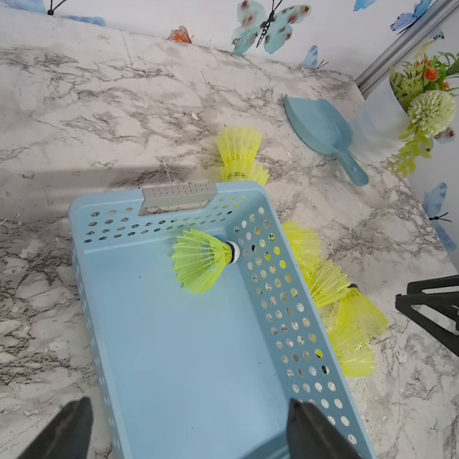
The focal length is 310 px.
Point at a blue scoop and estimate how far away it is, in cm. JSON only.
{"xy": [326, 139], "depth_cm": 57.2}
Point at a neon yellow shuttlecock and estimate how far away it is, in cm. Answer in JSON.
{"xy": [203, 254], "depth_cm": 32.5}
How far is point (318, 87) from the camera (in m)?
0.654
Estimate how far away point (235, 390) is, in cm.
32.5
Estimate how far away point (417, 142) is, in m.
0.498
